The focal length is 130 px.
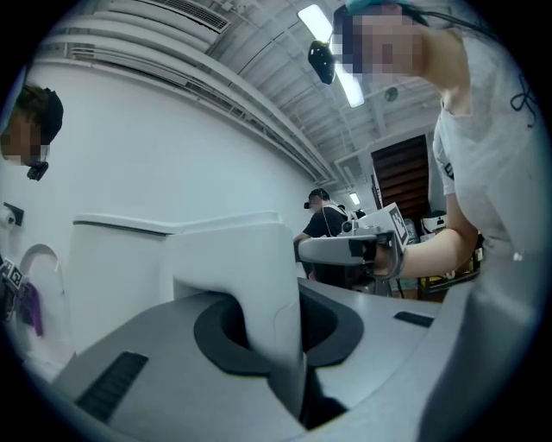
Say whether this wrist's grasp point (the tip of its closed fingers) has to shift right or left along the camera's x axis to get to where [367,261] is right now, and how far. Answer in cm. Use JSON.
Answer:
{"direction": "right", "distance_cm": 9.5}

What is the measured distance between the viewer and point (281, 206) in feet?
5.394

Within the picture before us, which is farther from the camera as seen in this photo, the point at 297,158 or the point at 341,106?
the point at 297,158

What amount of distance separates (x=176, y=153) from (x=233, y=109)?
0.911m

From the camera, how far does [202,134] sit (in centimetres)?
99.1

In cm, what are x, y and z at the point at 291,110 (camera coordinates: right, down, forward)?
(21.3, -146.8, 146.0)

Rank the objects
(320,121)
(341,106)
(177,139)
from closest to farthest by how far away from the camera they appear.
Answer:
(177,139) < (341,106) < (320,121)

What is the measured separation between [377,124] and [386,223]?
2.402 m

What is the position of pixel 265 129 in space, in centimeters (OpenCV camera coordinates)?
(-14.6, -120.0, 152.8)

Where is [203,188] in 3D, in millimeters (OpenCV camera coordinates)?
(-572, -242, 942)

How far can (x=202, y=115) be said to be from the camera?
1.011 metres

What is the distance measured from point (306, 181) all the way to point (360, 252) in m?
2.469

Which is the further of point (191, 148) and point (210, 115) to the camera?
point (210, 115)

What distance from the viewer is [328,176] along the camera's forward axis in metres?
2.509

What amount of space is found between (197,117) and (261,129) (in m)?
0.852

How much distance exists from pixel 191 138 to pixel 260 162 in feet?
2.719

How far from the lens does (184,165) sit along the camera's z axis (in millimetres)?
843

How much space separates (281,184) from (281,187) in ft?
0.187

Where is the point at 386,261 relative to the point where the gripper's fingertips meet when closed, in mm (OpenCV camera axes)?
(129, -1, 19)

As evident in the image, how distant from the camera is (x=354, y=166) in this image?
232.5 centimetres

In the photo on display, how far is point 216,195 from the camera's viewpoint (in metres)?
1.010

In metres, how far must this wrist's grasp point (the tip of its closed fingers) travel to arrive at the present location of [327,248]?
0.049

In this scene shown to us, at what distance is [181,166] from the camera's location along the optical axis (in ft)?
2.714

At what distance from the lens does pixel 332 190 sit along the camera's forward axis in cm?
333.7

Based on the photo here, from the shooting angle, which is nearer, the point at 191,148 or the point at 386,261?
the point at 386,261

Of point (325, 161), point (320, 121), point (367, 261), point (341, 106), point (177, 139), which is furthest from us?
point (325, 161)
